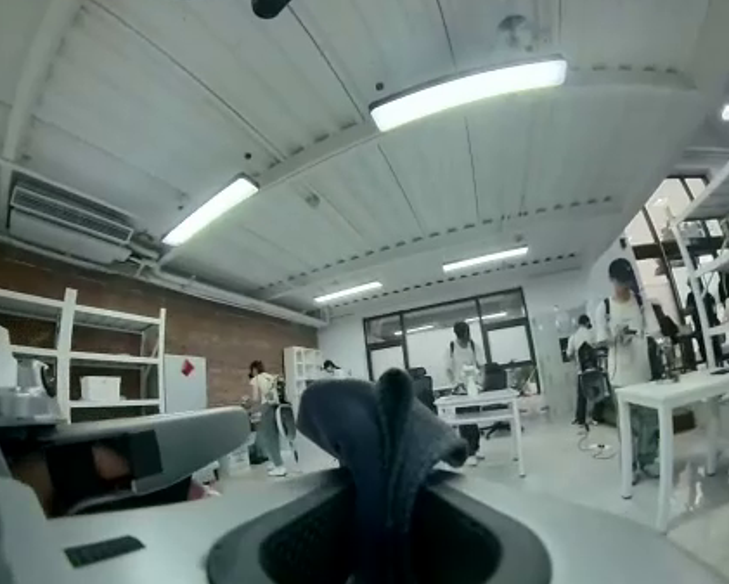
What margin of depth does the spot at pixel (432, 179) have over the spot at pixel (419, 146)? Use a full sentence.
Answer: Subtracting the depth of the spot at pixel (419, 146) from that of the spot at pixel (432, 179) gives 0.40 m.
For this image, determine the depth of the spot at pixel (267, 331). Use a full sentence.
Answer: Seen from the camera, the spot at pixel (267, 331) lies at a depth of 4.77 m.
camera to the spot at pixel (428, 326) distance pls
Use a full sentence.
Answer: Seen from the camera, the spot at pixel (428, 326) lies at a depth of 4.92 m.
